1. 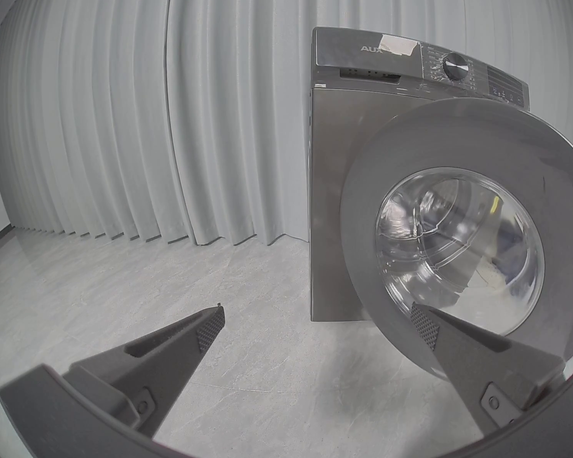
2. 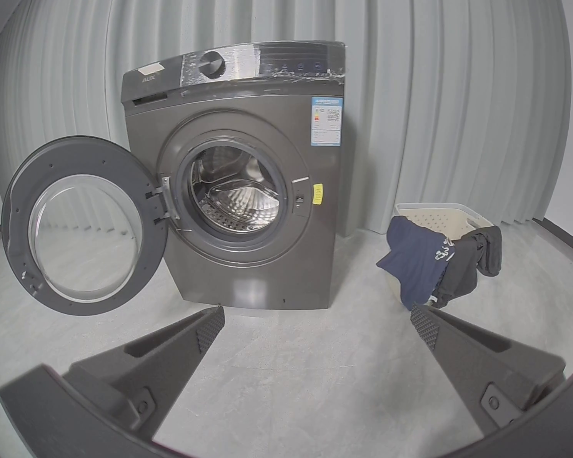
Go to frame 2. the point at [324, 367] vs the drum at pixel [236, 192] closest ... the point at [324, 367]
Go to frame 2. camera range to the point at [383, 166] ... 96 centimetres
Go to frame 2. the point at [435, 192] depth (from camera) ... 100 centimetres
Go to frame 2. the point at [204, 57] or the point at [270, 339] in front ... the point at [204, 57]
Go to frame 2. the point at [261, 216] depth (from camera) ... 79 centimetres
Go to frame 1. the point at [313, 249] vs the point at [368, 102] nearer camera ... the point at [368, 102]
